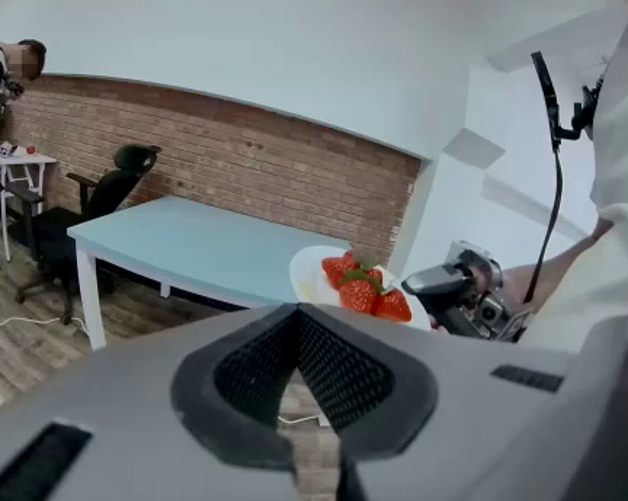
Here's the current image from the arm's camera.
What depth would a depth sensor at the camera report for the surface at (352, 199)? Answer: 135.8 cm.
How far is the office chair at (115, 189) from where the picture was taken? Answer: 77.5 cm.
If I'm looking through this camera, how far away is the strawberries at (362, 285)? Answer: 19.5 cm.
For this image, is the surface at (167, 13) less than 200 cm away from the camera? Yes or no? Answer: Yes.
Taking the plate at (310, 266) as the reference, how far behind it is the surface at (169, 34) in depth? Answer: 47.8 cm.
How far into the scene is the surface at (306, 57), counting from the camera? Answer: 87.9 cm.
